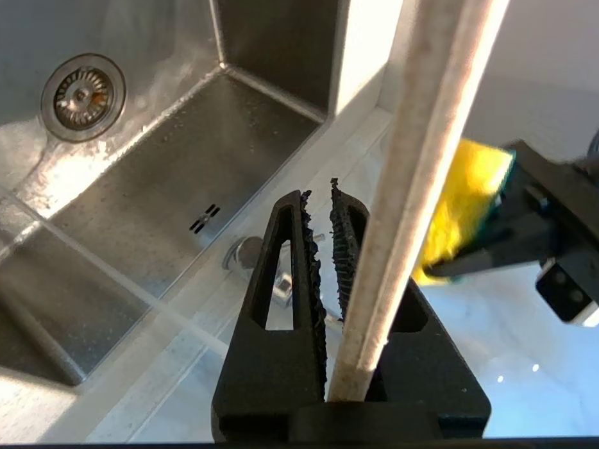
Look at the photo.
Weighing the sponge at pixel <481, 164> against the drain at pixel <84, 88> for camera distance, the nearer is the sponge.
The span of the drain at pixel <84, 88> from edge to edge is 0.11 meters.
